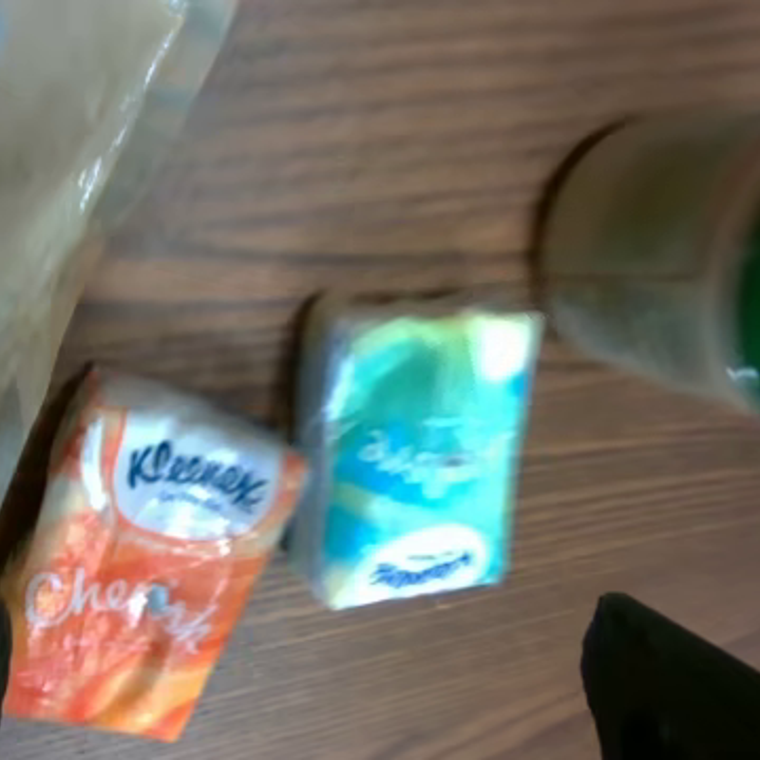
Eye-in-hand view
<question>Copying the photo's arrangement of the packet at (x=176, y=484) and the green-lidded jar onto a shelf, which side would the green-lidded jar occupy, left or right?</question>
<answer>right</answer>
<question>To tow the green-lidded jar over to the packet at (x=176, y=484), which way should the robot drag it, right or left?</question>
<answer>left</answer>
